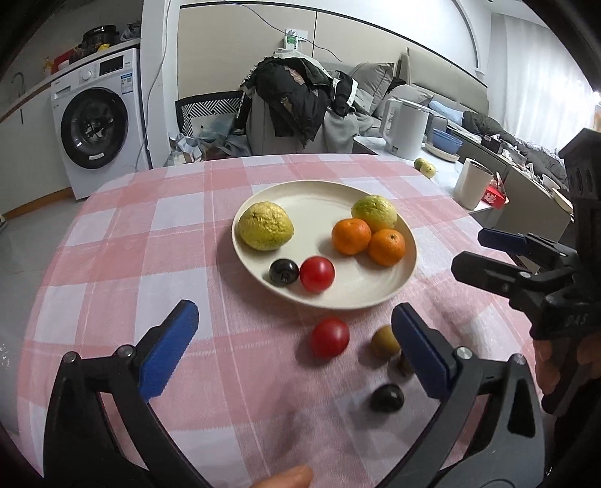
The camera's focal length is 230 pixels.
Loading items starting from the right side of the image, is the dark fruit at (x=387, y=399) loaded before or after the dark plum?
Before
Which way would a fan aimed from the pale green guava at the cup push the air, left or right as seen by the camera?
Right
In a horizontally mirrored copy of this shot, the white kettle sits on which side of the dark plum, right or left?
Left
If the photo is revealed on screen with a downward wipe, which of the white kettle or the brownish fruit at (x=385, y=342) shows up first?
The white kettle
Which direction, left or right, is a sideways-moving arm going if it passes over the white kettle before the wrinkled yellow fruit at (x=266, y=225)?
Left
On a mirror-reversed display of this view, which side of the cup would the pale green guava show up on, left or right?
Right
